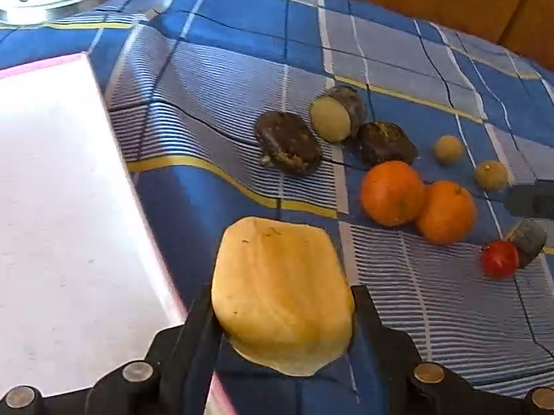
### Not the length, the width: how wide is the smooth yellow wedge?
1.5 inches wide.

### how far away is the smooth yellow wedge from the camera in this shot
Approximately 3.9 inches.

